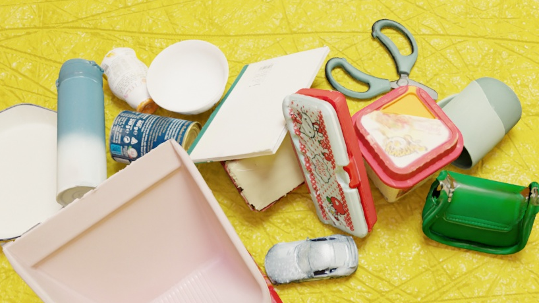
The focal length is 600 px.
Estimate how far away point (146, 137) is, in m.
0.800
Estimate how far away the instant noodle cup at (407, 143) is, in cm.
76.8
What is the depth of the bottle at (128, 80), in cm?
88.8
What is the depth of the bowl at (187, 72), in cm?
87.4
